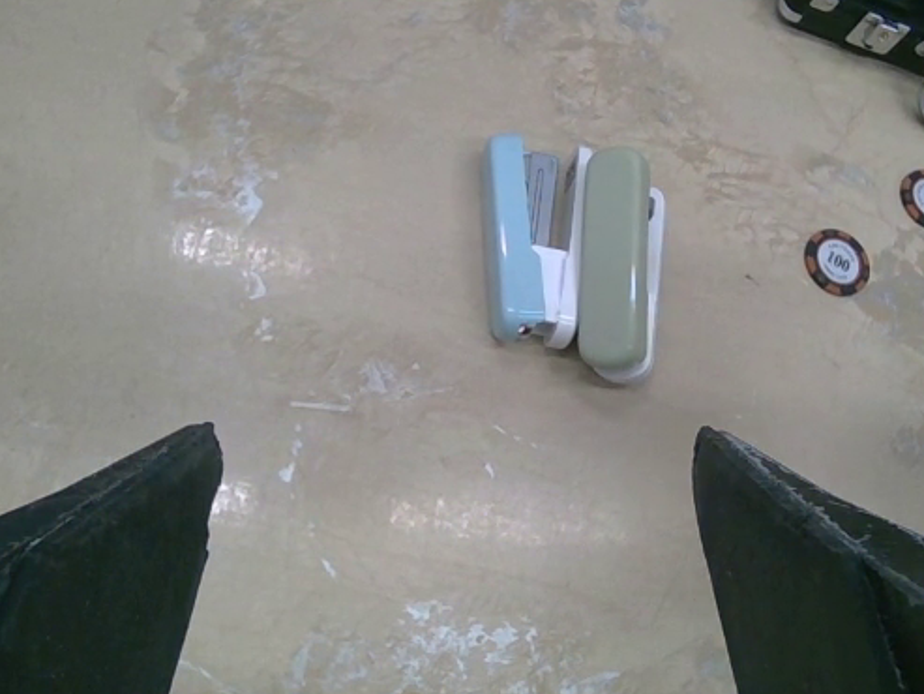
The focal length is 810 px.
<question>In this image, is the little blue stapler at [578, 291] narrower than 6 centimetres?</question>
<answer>no</answer>
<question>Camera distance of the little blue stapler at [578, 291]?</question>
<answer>The camera is 14.8 inches from the little blue stapler at [578, 291].</answer>
